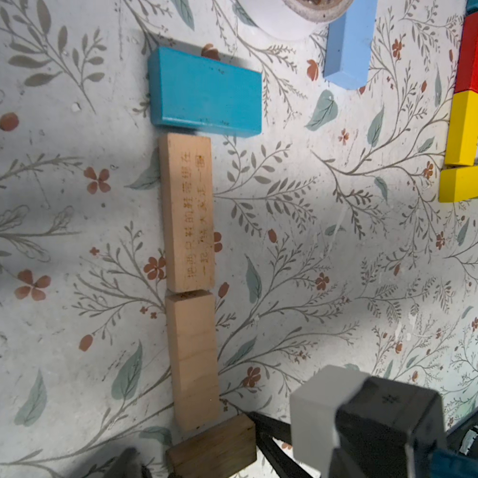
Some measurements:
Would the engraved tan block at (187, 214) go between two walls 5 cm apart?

Yes

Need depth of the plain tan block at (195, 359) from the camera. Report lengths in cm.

About 18.3 cm

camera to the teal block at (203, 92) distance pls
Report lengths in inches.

About 6.2 in

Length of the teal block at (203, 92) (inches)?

About 2.4 in

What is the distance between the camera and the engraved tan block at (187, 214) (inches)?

About 6.5 in

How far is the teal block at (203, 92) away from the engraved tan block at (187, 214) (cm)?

About 5.5 cm

